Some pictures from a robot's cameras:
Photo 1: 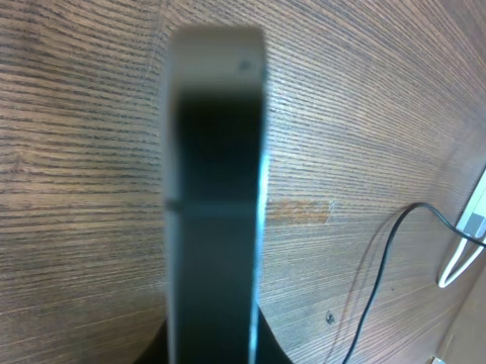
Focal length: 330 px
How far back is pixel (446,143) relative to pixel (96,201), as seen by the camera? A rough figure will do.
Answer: 213 mm
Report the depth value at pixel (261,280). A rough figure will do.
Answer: 208 mm
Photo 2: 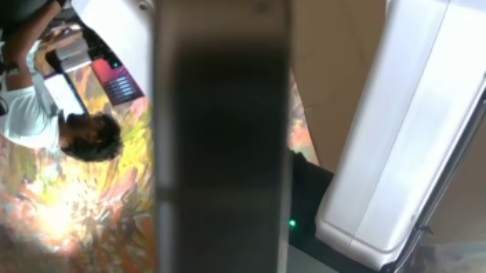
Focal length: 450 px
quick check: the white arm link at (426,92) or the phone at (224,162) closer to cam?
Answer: The phone
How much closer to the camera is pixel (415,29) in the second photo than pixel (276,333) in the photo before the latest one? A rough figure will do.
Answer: 40 mm
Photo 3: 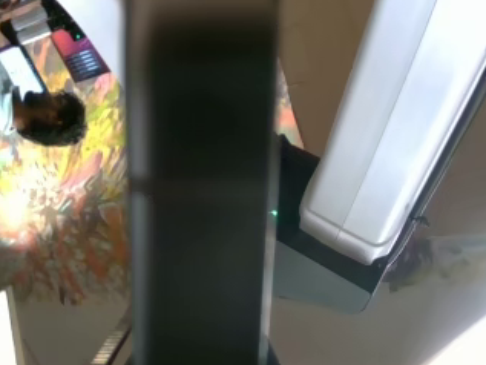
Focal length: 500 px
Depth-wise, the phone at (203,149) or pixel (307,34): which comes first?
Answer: The phone at (203,149)
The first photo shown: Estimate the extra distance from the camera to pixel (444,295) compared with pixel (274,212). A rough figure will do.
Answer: 425 mm
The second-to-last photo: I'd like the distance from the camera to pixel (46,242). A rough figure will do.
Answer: 2843 mm
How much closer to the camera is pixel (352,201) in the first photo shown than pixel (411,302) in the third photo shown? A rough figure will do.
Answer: 2011 mm
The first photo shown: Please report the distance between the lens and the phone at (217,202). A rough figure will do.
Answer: 48 mm
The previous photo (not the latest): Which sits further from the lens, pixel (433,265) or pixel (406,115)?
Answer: Pixel (433,265)
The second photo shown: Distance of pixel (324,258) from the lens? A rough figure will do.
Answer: 282 mm
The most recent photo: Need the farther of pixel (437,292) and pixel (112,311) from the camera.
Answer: Pixel (112,311)
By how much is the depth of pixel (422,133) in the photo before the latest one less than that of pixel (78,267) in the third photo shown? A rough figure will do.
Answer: 2592 mm
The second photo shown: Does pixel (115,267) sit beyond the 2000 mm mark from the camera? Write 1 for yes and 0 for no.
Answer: 1
